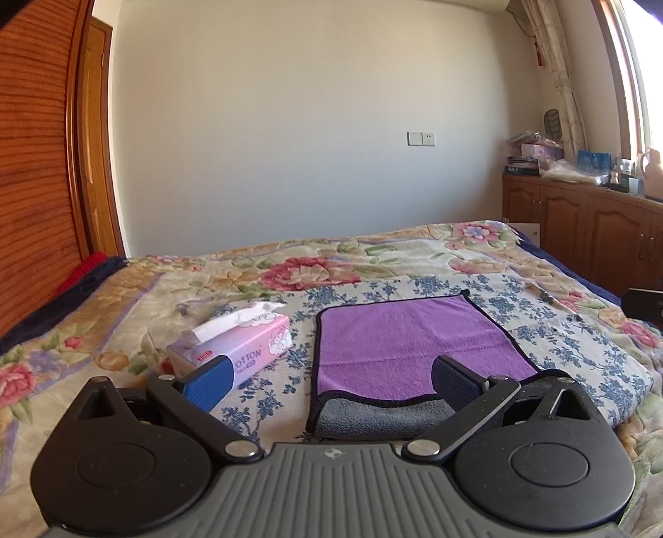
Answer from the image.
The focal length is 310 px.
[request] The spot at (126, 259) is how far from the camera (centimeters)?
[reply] Its depth is about 88.2cm.
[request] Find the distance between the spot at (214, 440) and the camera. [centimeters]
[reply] About 6.2cm.
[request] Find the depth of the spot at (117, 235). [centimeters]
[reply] I'd say 159.7cm.
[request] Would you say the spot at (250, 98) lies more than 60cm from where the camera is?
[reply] Yes.
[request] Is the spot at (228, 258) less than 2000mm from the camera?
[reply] Yes.
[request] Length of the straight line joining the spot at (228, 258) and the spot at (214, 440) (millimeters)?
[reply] Roughly 994mm in a straight line.
